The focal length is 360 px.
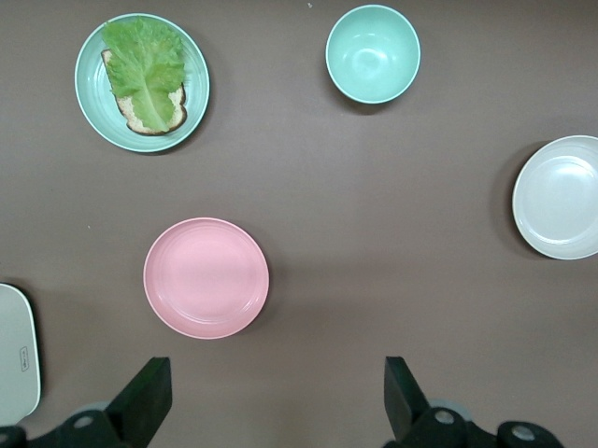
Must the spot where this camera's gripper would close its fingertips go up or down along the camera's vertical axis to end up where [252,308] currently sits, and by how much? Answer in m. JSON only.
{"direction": "down", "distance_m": 0.069}

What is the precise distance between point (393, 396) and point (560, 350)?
0.660 metres

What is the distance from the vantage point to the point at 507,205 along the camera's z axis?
23.29 inches

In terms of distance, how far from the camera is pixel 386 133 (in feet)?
1.885

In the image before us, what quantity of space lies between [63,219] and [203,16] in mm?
392

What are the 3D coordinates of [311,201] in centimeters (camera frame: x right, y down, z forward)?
(1.6, -4.4, 58.6)

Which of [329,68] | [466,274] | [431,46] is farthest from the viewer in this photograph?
[466,274]

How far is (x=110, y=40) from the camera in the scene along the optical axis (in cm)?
52.0

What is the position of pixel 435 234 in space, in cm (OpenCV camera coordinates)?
(22.1, 1.1, 59.5)

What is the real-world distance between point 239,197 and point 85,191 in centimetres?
24.8

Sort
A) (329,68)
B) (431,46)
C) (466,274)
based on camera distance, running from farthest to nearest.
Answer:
(466,274) > (431,46) > (329,68)

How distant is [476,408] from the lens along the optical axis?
2.079 feet

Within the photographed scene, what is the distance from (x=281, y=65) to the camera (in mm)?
559

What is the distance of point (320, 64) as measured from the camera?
559 mm

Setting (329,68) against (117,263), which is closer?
(329,68)

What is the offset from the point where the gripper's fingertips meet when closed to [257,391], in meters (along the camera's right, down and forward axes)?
(-0.067, 0.221, 0.460)

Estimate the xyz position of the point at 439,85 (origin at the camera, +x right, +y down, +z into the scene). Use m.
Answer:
(0.216, -0.225, 0.566)

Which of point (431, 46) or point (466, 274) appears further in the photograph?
point (466, 274)

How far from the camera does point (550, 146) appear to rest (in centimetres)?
55.7

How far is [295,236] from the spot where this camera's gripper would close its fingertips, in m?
0.431

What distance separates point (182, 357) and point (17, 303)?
272 millimetres

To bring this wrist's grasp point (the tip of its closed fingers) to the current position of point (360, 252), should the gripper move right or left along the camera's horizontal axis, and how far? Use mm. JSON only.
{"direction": "right", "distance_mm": 106}

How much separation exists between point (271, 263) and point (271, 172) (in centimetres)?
14.9

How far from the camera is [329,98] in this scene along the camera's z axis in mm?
566

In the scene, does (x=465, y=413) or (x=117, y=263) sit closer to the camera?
(x=117, y=263)

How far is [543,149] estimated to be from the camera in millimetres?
558

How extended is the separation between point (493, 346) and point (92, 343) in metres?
0.686
